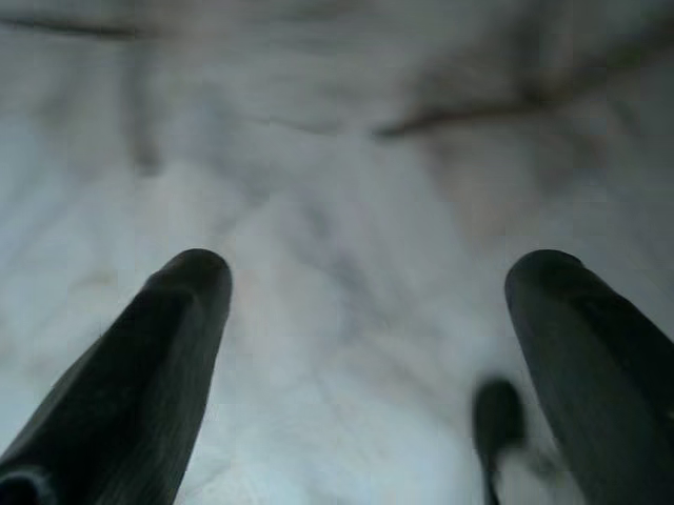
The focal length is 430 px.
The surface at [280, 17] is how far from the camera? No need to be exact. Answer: About 888 mm.
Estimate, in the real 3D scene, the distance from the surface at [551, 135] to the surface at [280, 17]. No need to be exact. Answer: About 597 mm apart.
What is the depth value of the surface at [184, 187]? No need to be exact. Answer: Its depth is about 844 mm.
